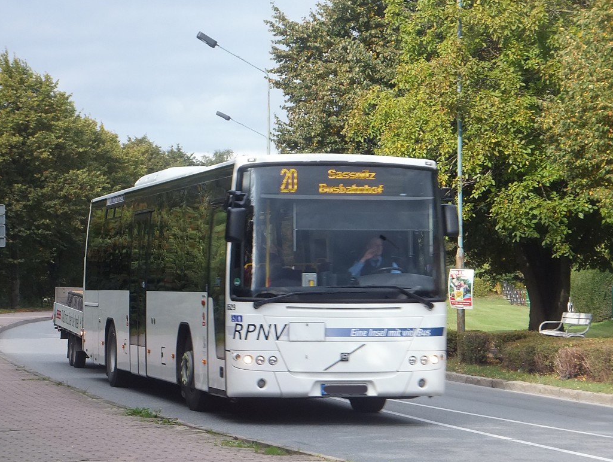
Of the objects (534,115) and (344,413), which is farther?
(534,115)

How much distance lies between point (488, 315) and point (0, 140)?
3067 centimetres

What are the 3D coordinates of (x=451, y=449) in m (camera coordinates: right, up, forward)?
(1.49, -2.24, 10.73)

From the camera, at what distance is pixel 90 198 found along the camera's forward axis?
63.5 metres

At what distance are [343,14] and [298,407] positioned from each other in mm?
23564

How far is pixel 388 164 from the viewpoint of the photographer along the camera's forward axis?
13.0m

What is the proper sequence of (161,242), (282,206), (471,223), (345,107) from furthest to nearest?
(345,107) > (471,223) > (161,242) > (282,206)

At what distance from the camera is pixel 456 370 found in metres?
22.2

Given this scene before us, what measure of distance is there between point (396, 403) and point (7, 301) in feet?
177

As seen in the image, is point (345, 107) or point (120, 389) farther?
point (345, 107)

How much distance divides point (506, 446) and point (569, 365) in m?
8.38

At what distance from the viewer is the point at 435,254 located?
12.8 meters

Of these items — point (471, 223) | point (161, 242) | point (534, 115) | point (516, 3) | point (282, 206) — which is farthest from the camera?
point (471, 223)

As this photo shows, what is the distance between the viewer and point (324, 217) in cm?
1265

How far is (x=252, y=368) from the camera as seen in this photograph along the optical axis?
12.4 m

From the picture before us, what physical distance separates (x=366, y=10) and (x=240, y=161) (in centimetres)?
2464

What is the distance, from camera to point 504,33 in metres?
22.1

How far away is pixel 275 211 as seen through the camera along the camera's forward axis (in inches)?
495

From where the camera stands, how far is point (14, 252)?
208 ft

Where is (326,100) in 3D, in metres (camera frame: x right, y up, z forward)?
(0.69, 4.41, 35.32)

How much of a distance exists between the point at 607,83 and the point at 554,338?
5520mm

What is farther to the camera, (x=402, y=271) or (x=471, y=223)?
(x=471, y=223)

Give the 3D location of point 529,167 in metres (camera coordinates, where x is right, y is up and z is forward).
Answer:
(5.40, 1.53, 25.33)
